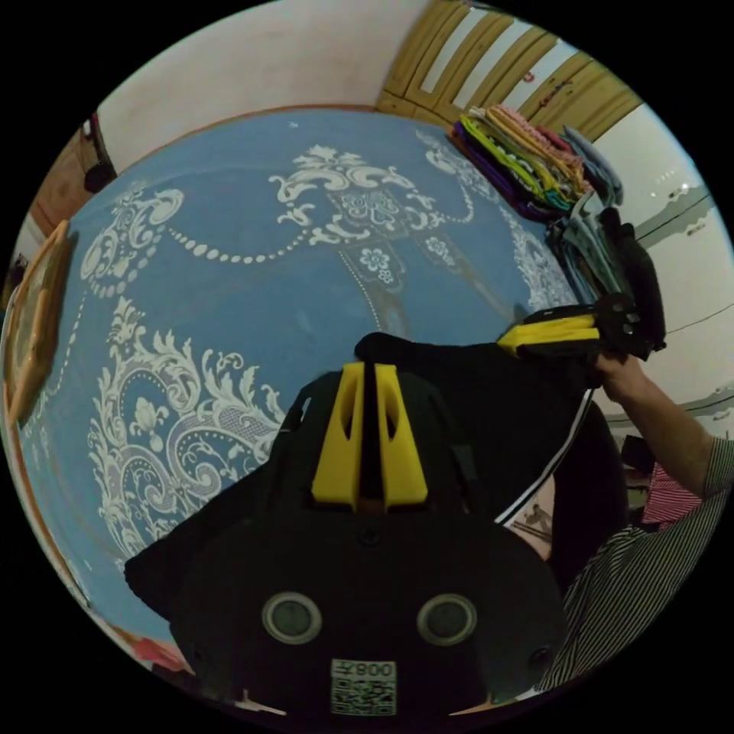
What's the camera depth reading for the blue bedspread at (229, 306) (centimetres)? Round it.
About 24 centimetres.
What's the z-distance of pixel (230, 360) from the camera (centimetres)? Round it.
About 23 centimetres.
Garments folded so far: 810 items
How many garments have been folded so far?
So far, 810 items have been folded.
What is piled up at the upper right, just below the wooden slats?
A stack of folded clothes
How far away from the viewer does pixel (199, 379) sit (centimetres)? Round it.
About 22 centimetres.
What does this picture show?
A fisheye view from a gripper shows a dark garment being handled over a bed with a blue and white patterned cover, with folded clothes stacked nearby.
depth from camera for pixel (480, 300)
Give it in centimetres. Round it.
About 36 centimetres.
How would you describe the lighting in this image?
Dim indoor lighting
